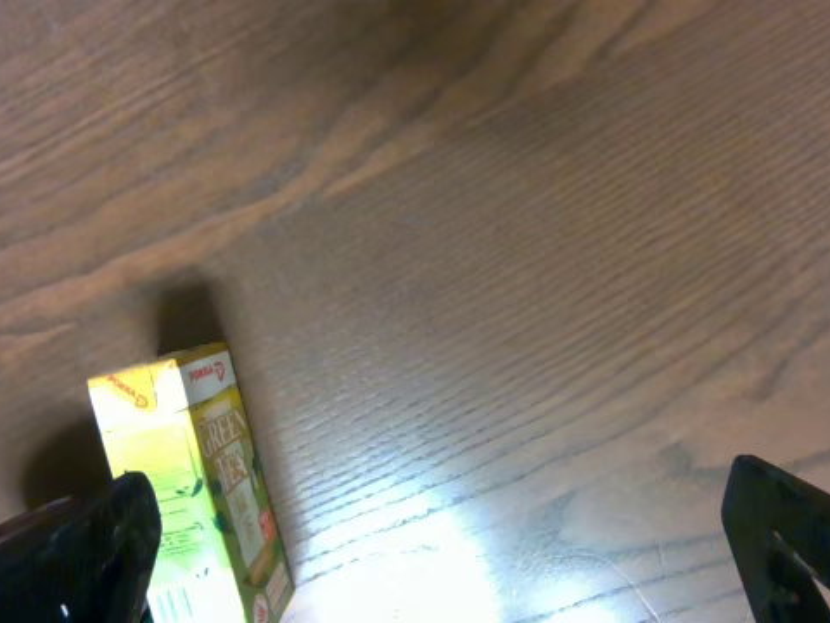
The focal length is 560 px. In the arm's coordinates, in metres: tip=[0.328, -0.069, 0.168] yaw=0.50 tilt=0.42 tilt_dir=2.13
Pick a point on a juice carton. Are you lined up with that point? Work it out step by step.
Juice carton: pixel (170, 412)
Spot straight below the gripper: (439, 377)
Error right in the picture: about -0.107 m
Error up in the picture: about -0.008 m
Picture right, in the arm's axes = (cos(yaw), sin(yaw)) = (cos(0.50), sin(0.50)) = (0.878, 0.479)
Picture up, in the arm's axes = (-sin(yaw), cos(yaw)) = (-0.479, 0.878)
Move = error right * picture right + error up * picture up = -0.107 * (0.878, 0.479) + (-0.008) * (-0.479, 0.878) = (-0.090, -0.058) m
Goal = tip + move = (0.328, -0.069) + (-0.090, -0.058) = (0.238, -0.127) m
Length of the move = sqrt((-0.090)^2 + (-0.058)^2) = 0.107 m
Lined up (within 0.02 m)? 0.107 >= 0.02, so no
